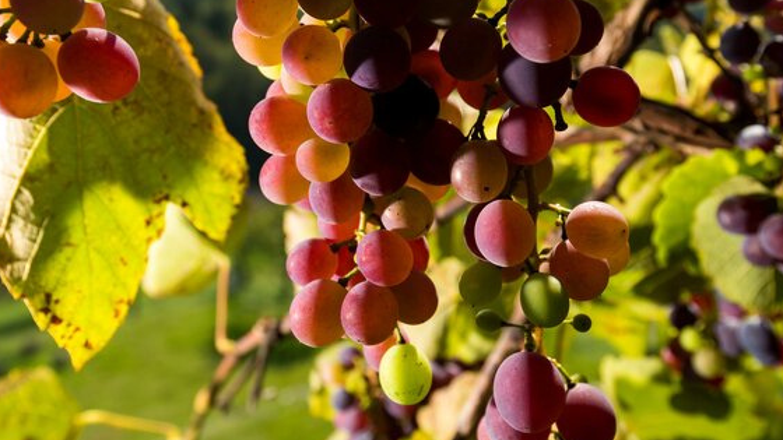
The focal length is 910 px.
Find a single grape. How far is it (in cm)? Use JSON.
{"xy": [529, 391], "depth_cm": 16.9}
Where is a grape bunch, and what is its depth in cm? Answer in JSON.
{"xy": [719, 340], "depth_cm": 41.0}
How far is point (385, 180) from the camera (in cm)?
17.7
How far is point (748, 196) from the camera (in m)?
0.310
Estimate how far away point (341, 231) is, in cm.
19.9
